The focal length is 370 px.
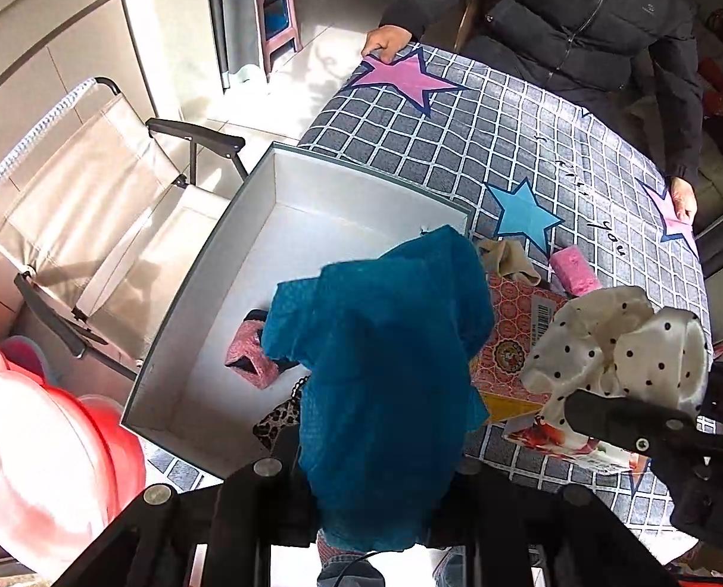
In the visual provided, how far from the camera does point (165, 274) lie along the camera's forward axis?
0.698m

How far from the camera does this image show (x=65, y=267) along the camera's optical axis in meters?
0.562

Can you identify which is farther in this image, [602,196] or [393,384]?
[602,196]

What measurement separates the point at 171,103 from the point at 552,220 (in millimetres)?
1295

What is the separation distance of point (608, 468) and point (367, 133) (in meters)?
0.521

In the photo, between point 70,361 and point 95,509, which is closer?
point 95,509

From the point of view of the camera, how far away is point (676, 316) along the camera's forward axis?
0.092 meters

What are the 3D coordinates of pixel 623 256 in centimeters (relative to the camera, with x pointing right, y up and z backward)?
(40.7, 6.0, -46.0)

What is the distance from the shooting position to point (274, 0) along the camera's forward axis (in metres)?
1.188

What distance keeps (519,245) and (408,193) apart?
0.126m

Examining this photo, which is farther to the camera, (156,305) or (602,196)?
(156,305)

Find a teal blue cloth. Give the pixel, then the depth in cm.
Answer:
(385,371), 7.1 cm

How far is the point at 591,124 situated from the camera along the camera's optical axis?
22.99 inches

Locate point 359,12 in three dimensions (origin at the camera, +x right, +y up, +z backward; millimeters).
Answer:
(-16, 1752, -1781)

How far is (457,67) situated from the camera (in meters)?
0.605

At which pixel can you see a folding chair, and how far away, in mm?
(94, 208), 597 mm

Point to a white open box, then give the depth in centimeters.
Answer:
[315, 191], 37.5 centimeters

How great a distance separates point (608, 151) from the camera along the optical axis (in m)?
0.574

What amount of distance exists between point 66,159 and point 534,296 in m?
0.799

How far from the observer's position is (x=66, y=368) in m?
0.786
